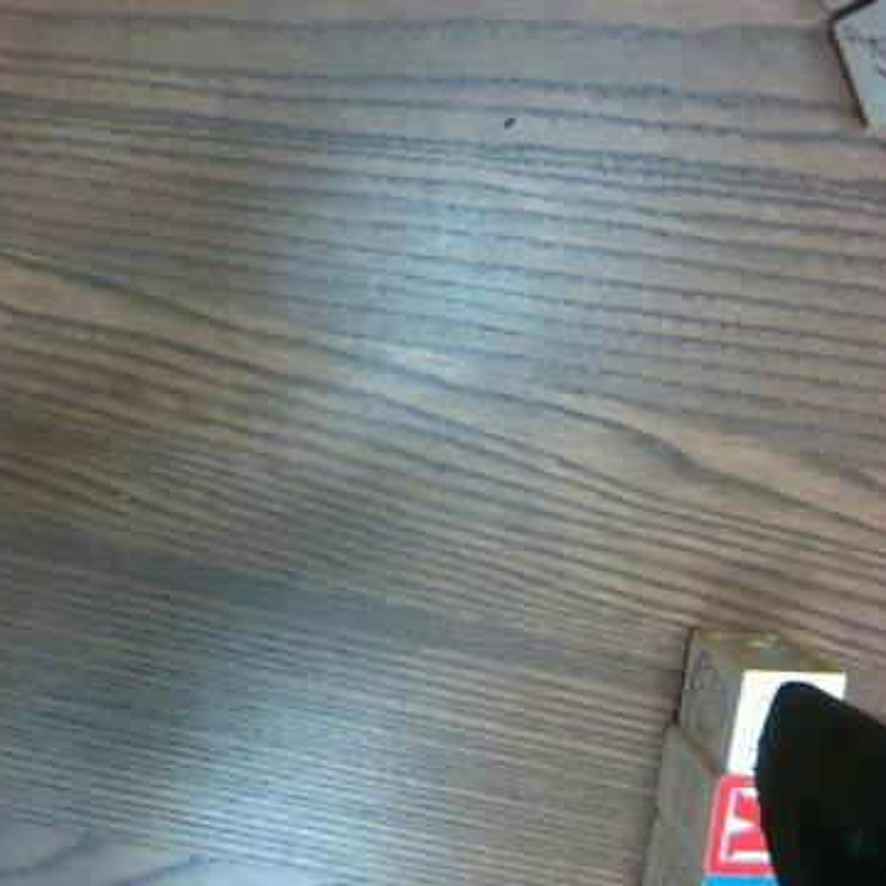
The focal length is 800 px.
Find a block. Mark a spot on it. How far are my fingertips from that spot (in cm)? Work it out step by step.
Where the fingertips would meet: at (322, 728), depth ~ 9.5 cm
Block: at (739, 663), depth ~ 21.7 cm
Forward = object depth - fingertip depth = 21.7 - 9.5 = 12.2 cm
Right of the fingertips ~ 11.3 cm
Down from the fingertips ~ 2.6 cm
Total distance = sqrt(forward**2 + right**2 + down**2) = sqrt(12.2**2 + 11.3**2 + 2.6**2) = 16.8 cm
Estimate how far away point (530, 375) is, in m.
0.225
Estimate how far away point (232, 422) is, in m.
0.222
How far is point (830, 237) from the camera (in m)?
0.225
